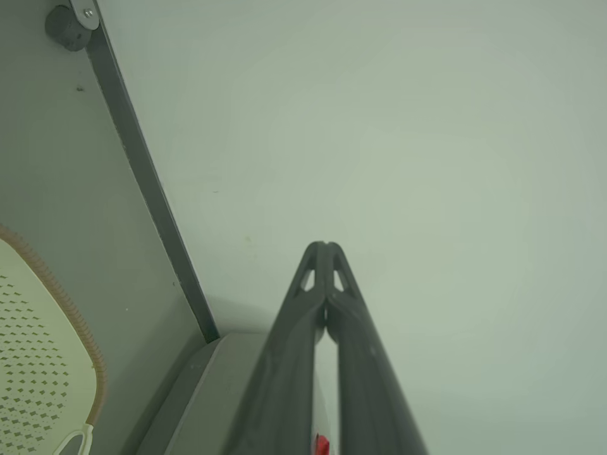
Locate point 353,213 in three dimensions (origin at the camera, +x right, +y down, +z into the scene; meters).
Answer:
(0.107, -0.030, 0.647)

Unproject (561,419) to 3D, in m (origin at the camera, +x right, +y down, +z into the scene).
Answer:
(0.766, 0.571, 0.803)

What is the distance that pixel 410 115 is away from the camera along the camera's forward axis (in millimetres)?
544

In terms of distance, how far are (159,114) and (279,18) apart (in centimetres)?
29.7

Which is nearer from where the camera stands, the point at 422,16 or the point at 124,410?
the point at 422,16

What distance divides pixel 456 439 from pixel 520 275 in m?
0.664

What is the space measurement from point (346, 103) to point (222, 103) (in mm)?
233

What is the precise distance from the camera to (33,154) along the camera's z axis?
1.592 feet

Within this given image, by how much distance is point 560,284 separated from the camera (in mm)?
618

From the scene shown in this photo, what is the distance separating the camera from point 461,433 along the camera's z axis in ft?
2.985

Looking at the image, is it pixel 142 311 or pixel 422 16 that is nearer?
pixel 422 16

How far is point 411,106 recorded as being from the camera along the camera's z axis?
1.763 feet

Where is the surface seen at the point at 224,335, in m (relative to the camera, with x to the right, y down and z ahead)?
(-0.229, 0.315, 0.889)

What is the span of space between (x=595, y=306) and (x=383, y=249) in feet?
1.629

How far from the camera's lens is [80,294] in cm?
54.7

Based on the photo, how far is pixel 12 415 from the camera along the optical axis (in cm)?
37.6

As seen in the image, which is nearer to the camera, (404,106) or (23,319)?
(23,319)

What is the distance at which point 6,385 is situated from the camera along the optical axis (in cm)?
39.0

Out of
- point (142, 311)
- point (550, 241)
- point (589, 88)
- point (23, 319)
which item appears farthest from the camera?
point (142, 311)

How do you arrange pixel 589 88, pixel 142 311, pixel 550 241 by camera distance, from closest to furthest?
pixel 589 88
pixel 550 241
pixel 142 311

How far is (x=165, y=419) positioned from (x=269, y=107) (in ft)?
2.197

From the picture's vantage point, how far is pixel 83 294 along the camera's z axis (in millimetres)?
554

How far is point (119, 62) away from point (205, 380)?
676 millimetres
